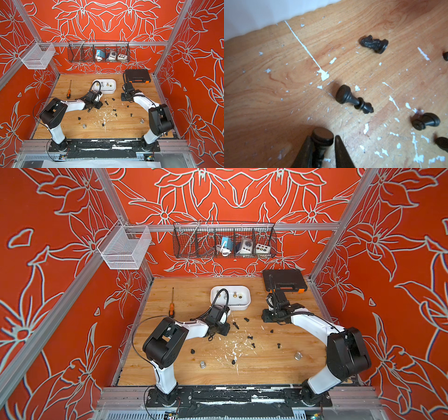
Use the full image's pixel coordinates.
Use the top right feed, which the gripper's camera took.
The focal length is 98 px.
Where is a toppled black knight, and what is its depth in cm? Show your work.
Position in the image: (373, 43)
Edge pixels: (359, 39), (386, 47)
Apparent span = sqrt((386 - 359)**2 + (47 - 39)**2) = 28 px
Physical span ~ 3.5 cm
Depth = focal length * physical span / apparent span = 98 * 3.5 / 28 = 12.2 cm
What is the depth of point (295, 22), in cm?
11.3
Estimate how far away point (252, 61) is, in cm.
9.5
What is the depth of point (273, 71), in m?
0.099
